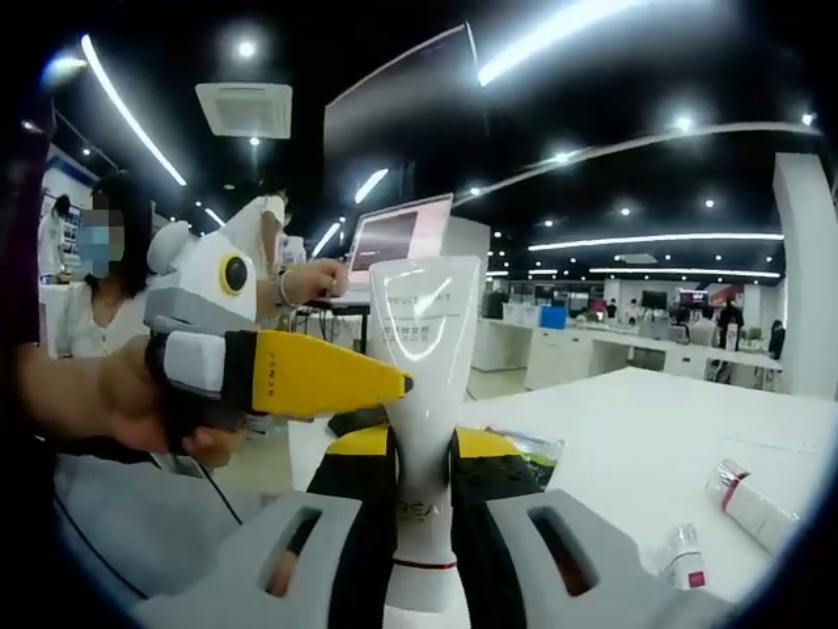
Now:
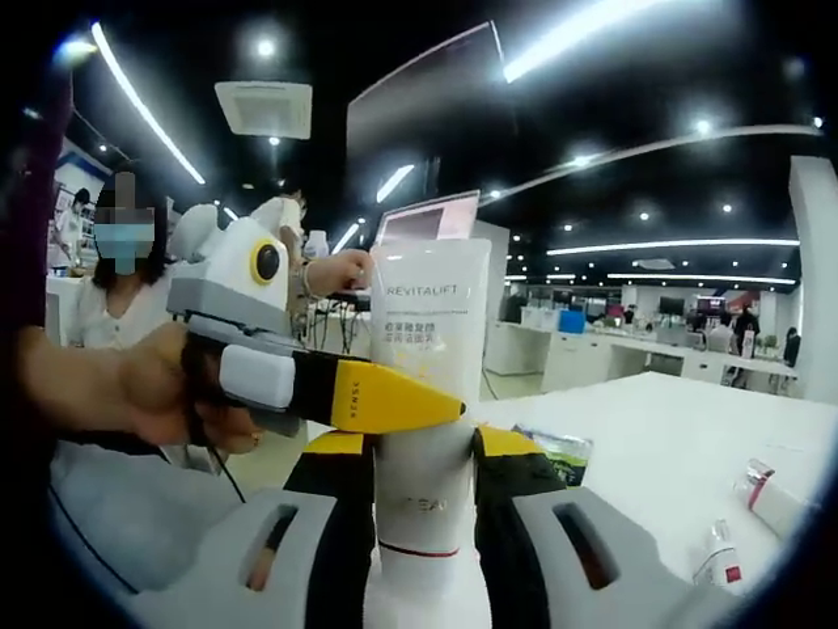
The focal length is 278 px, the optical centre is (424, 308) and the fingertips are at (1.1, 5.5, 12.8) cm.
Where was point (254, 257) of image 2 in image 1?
[223, 269]
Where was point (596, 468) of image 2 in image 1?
[565, 469]
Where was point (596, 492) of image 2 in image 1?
[572, 494]
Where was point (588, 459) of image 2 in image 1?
[557, 459]
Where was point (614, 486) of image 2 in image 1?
[583, 487]
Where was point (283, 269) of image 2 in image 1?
[251, 281]
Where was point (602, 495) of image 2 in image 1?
[579, 498]
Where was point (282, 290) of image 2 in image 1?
[250, 301]
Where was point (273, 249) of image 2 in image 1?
[240, 262]
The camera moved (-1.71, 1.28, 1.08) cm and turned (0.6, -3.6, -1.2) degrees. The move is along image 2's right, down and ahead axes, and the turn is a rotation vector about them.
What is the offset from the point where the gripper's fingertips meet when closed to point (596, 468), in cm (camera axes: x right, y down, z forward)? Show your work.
In image 1: (565, 469)
Lens distortion: too large to triangulate
Depth by eye ~ 23.2 cm
Right of the camera ~ 19.6 cm
Down from the camera ~ 18.3 cm
Offset = (right, down, depth) - fingertips = (19.6, 18.3, 23.2) - (1.1, 5.5, 12.8) = (18.5, 12.8, 10.4) cm
Between the fingers? no
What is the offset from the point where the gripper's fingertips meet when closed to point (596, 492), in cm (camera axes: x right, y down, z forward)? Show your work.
In image 1: (572, 494)
Lens distortion: too large to triangulate
Depth by eye ~ 18.7 cm
Right of the camera ~ 16.8 cm
Down from the camera ~ 18.0 cm
Offset = (right, down, depth) - fingertips = (16.8, 18.0, 18.7) - (1.1, 5.5, 12.8) = (15.7, 12.5, 5.9) cm
Between the fingers? no
